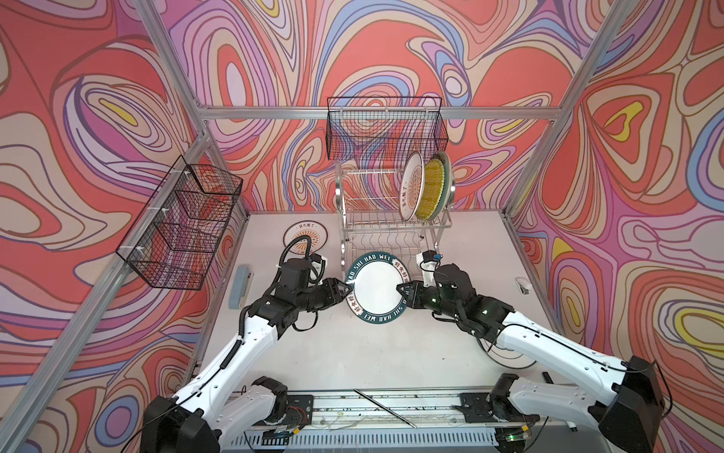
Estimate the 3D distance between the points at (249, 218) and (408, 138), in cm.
76.0
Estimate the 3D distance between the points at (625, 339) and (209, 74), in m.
1.36
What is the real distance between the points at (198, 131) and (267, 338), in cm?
78.5
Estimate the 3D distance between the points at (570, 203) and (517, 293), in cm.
34.1
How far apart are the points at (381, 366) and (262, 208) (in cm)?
84.7
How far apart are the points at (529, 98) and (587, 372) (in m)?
0.83
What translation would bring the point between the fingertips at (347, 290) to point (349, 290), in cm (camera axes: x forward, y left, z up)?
-2.8, -0.8, 0.5
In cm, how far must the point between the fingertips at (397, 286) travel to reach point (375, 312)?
9.6
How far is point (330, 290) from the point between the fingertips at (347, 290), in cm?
11.0
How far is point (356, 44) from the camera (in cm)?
79.2
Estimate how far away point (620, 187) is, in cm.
71.4
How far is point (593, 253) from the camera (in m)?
0.80
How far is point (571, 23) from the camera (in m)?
0.75
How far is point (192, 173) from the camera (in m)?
0.84
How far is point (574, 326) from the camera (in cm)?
88.6
